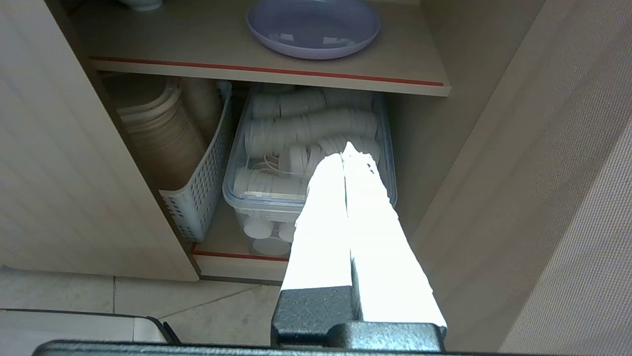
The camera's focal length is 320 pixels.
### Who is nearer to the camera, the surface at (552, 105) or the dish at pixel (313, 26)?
the surface at (552, 105)

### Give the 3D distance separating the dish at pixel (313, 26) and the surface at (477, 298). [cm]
about 43.8 cm

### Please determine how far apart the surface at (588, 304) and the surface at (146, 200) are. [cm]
about 50.2 cm

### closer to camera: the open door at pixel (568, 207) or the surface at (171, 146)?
the open door at pixel (568, 207)

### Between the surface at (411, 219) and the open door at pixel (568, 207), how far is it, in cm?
about 32.2 cm

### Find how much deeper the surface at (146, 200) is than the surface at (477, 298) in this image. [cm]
about 11.5 cm

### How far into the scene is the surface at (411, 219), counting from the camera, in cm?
about 54.8 cm

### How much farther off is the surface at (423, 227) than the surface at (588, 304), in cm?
about 27.8 cm

